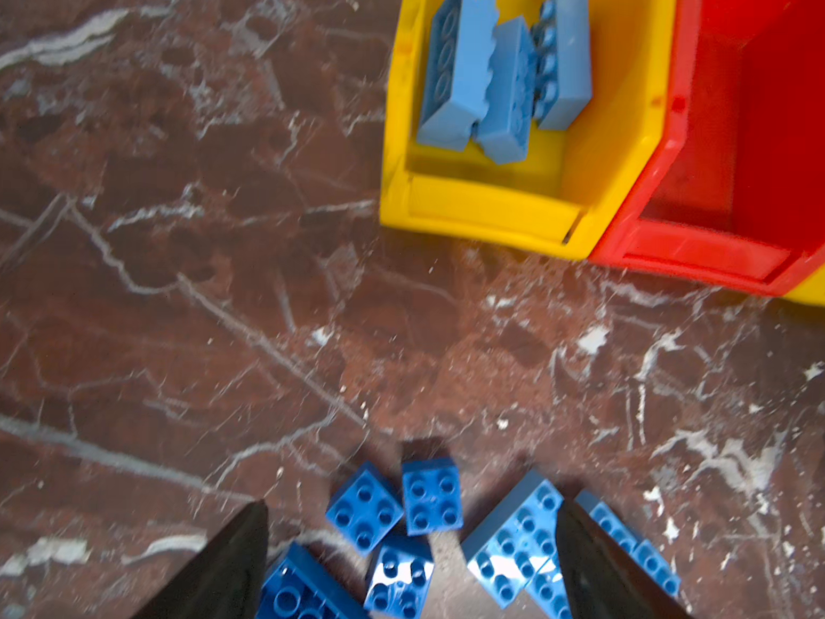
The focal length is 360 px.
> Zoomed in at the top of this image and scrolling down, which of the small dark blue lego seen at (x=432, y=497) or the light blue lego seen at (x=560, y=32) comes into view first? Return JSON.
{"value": "the light blue lego"}
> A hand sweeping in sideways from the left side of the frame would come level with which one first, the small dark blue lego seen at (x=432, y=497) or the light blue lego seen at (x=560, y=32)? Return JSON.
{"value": "the small dark blue lego"}
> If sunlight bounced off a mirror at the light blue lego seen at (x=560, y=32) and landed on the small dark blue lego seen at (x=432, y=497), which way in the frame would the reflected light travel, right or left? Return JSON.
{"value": "left"}
